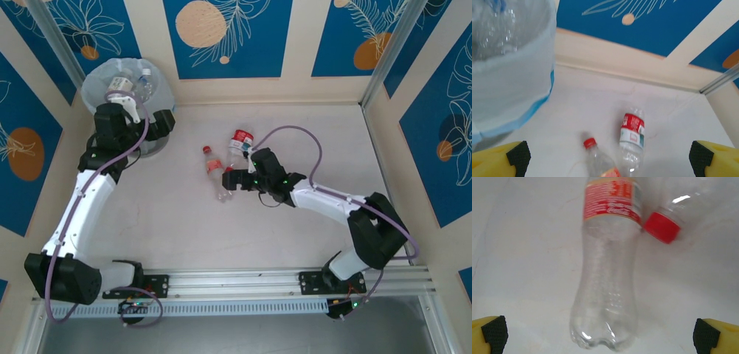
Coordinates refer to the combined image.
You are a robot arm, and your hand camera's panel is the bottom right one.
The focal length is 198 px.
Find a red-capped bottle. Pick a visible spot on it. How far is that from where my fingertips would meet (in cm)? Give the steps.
Where the fingertips would meet: pixel (600, 326), depth ≈ 9.4 cm
Red-capped bottle: pixel (609, 261), depth ≈ 18.6 cm
Forward = object depth - fingertip depth = 18.6 - 9.4 = 9.2 cm
Right of the fingertips ≈ 1.0 cm
Down from the fingertips ≈ -2.9 cm
Distance = sqrt(forward^2 + right^2 + down^2) = sqrt(9.2^2 + 1.0^2 + (-2.9)^2) = 9.7 cm
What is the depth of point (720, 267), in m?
0.176
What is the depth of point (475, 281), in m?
0.366
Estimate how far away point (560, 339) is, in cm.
24.1
